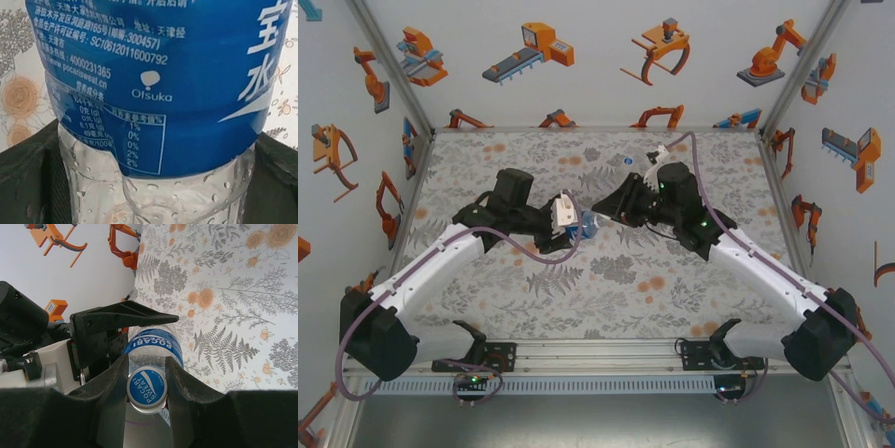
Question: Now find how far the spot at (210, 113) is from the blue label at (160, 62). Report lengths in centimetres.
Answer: The spot at (210, 113) lies at a distance from the blue label at (160, 62) of about 1.5 cm.

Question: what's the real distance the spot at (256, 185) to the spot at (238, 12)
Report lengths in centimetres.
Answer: The spot at (256, 185) and the spot at (238, 12) sit about 5.7 cm from each other.

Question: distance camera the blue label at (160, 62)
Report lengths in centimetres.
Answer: Looking through the camera, the blue label at (160, 62) is about 6.3 cm away.

